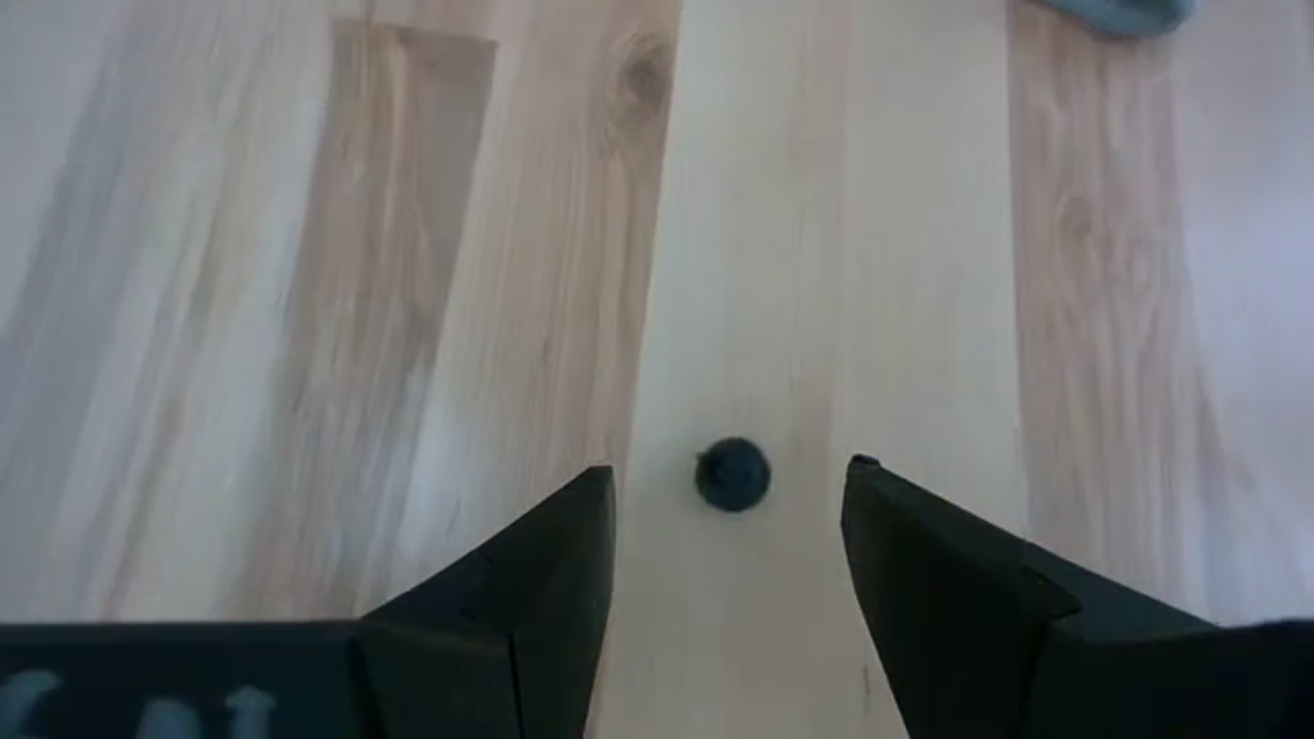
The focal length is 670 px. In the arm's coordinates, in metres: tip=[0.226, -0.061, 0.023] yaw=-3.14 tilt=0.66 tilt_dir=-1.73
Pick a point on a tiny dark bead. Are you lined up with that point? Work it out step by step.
Tiny dark bead: pixel (731, 477)
Going straight down, the gripper lands at: (693, 512)
Gap right in the picture ≈ 0.008 m
Gap up in the picture ≈ 0.007 m
Picture right, in the arm's axes = (cos(yaw), sin(yaw)) = (cos(-3.14), sin(-3.14)) = (-1.000, -0.002)
Picture up, in the arm's axes = (-sin(yaw), cos(yaw)) = (0.002, -1.000)
Move = gap right · picture right + gap up · picture up = 0.008 · (-1.000, -0.002) + 0.007 · (0.002, -1.000) = (-0.008, -0.007) m
Goal = tip + move = (0.226, -0.061) + (-0.008, -0.007) = (0.218, -0.068) m
Distance to move = √((-0.008)² + (-0.007)²) = 0.011 m
Lined up (within 0.02 m)? 0.011 < 0.02, so yes
